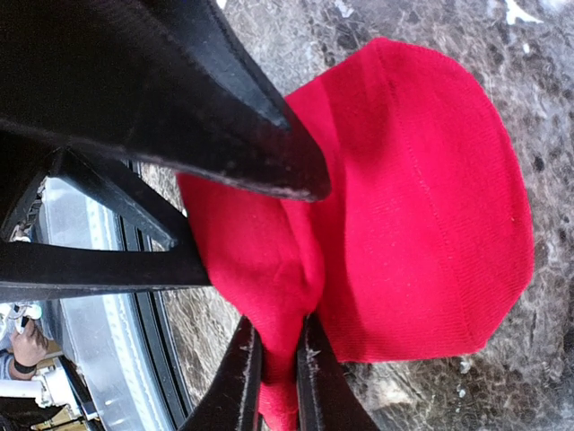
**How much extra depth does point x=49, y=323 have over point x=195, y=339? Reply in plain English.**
Relative to the camera, point x=49, y=323 is deeper than point x=195, y=339 by 549 mm.

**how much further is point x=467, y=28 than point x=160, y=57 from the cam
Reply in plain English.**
Relative to the camera, point x=467, y=28 is deeper than point x=160, y=57 by 24 mm.

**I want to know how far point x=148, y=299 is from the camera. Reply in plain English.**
As far as I can tell, point x=148, y=299 is 176 mm from the camera.

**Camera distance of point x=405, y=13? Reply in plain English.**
Seen from the camera, point x=405, y=13 lies at a depth of 62 mm.

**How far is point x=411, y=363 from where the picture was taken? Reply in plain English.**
Along the camera's viewing axis, point x=411, y=363 is 72 mm out.

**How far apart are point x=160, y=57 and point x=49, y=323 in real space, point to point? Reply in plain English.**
The estimated distance from point x=49, y=323 to point x=160, y=57 is 990 mm.

